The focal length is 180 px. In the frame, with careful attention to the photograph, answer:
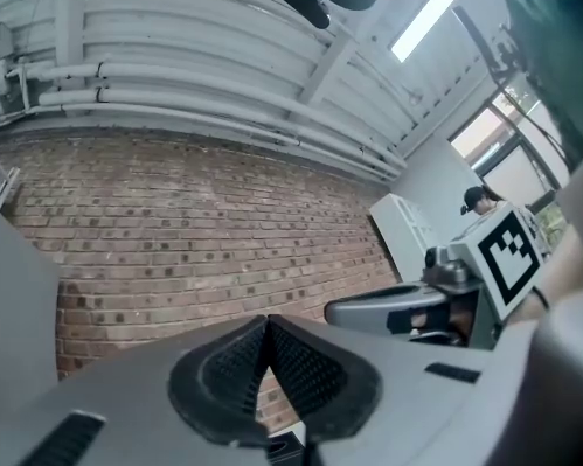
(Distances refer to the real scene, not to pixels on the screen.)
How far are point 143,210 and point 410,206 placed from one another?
2.25 metres

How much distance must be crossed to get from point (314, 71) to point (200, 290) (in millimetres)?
1863

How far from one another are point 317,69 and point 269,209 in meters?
1.34

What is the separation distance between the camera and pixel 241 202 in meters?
0.99

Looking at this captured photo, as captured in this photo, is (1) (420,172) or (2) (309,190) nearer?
(2) (309,190)

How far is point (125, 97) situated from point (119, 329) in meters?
1.25

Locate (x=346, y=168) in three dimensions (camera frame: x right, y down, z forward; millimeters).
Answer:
(674, -768, 2039)

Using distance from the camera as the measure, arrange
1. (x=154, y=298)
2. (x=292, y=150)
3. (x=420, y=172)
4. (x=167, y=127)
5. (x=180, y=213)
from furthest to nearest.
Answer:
1. (x=420, y=172)
2. (x=292, y=150)
3. (x=167, y=127)
4. (x=180, y=213)
5. (x=154, y=298)

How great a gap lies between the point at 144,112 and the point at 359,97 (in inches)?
77.68

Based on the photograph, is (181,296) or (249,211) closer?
(181,296)

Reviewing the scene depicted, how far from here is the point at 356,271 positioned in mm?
1226

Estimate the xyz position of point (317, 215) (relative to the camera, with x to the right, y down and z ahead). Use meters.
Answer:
(0.191, -0.129, 1.299)

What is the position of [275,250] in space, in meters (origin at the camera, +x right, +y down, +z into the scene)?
(-0.088, 0.096, 0.949)

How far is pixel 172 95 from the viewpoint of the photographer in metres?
0.76

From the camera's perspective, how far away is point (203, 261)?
2.350 ft

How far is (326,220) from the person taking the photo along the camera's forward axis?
1326mm

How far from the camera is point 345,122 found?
1.80 m

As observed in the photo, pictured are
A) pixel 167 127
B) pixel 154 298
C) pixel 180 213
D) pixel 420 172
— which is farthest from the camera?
pixel 420 172

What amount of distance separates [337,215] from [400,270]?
28.81 inches

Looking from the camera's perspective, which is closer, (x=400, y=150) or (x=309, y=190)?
(x=309, y=190)

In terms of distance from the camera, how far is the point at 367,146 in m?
1.75

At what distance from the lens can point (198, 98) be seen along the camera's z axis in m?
0.85

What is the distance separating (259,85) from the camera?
1.22 meters
